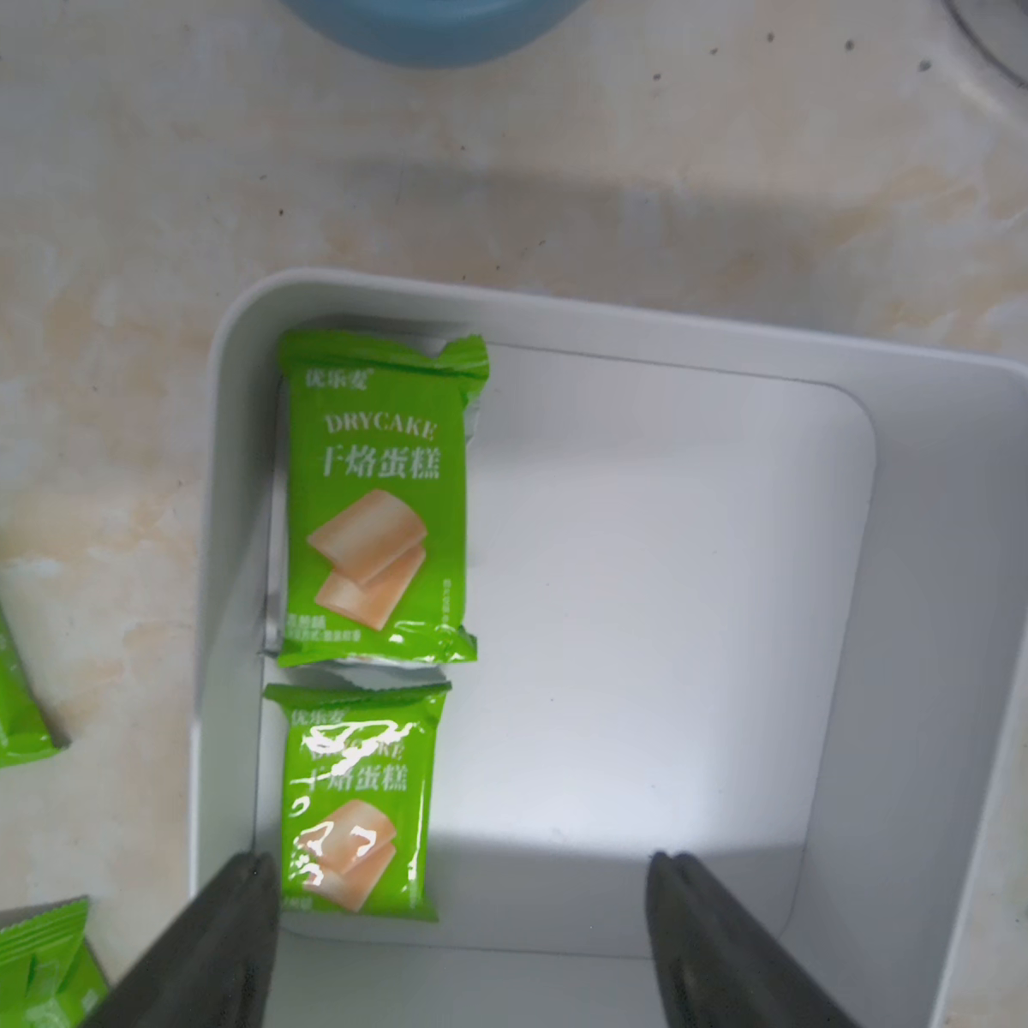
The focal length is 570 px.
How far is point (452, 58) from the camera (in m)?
0.130
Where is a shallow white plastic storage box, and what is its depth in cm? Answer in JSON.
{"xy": [765, 508], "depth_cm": 17.5}
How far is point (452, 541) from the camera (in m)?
0.142
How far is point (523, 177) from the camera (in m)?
0.159
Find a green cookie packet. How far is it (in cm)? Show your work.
Pixel: (360, 747)
Opposite edges: (357, 690), (359, 912)
Apparent size = sqrt((359 - 357)**2 + (912 - 690)**2) = 222 px
Physical size ~ 6.0 cm
Depth = focal length * physical size / apparent size = 570 * 6.0 / 222 = 15.4 cm
